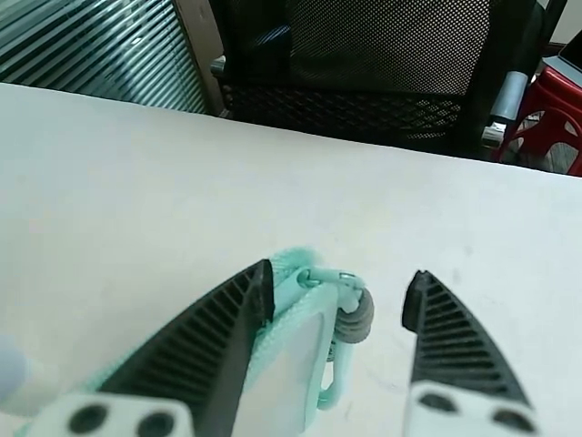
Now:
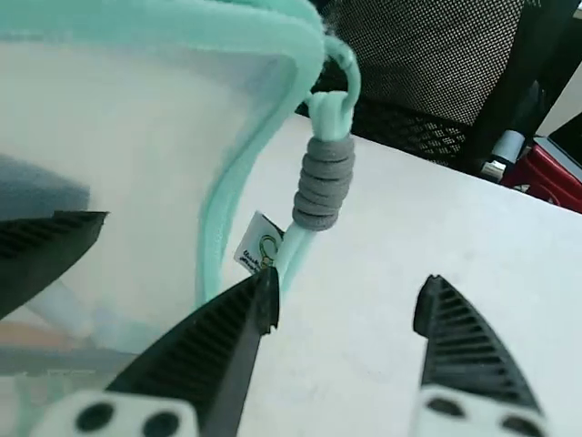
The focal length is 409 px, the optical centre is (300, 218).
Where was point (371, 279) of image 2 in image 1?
[389, 244]
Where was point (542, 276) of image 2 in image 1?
[562, 206]
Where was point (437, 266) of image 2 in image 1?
[454, 217]
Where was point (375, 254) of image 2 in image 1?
[391, 216]
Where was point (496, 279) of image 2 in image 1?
[514, 220]
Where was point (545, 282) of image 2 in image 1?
[565, 213]
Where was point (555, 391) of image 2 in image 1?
[571, 324]
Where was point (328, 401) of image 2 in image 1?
[360, 366]
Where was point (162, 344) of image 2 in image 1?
on the gripper
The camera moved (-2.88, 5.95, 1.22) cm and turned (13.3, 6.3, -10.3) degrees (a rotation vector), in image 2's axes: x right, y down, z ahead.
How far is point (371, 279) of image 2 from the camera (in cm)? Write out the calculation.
Match in image 1: (389, 244)
Lens distortion: small
Without the rotation = (389, 244) rotated by (-13.3, -6.3, 10.3) degrees = (331, 353)
Parallax in y = 353 - 279 = 74 px
Pixels from centre = 353 - 218 = 135 px
Depth = (focal length * move down - pixels from centre * move ahead) / parallax = (409 * 5.95 - 135 * 1.22) / 74 = (2433.55 - 164.7) / 74 = 2268.85 / 74 = 30.7 cm
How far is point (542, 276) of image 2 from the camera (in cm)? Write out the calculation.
Match in image 1: (562, 206)
Lens distortion: small
Without the rotation = (562, 206) rotated by (-13.3, -6.3, 10.3) degrees = (499, 342)
Parallax in y = 342 - 276 = 66 px
Pixels from centre = 342 - 218 = 124 px
Depth = (focal length * move down - pixels from centre * move ahead) / parallax = (409 * 5.95 - 124 * 1.22) / 66 = (2433.55 - 151.28) / 66 = 2282.27 / 66 = 34.6 cm
